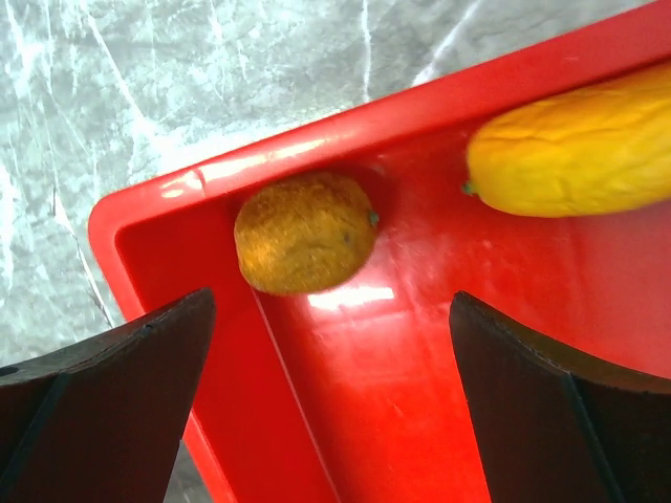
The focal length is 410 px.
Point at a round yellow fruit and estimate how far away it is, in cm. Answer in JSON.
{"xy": [306, 233], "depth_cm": 17.6}
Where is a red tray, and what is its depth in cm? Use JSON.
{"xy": [354, 416], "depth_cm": 25.3}
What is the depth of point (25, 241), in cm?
27.3
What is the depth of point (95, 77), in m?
0.226
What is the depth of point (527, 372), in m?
0.085
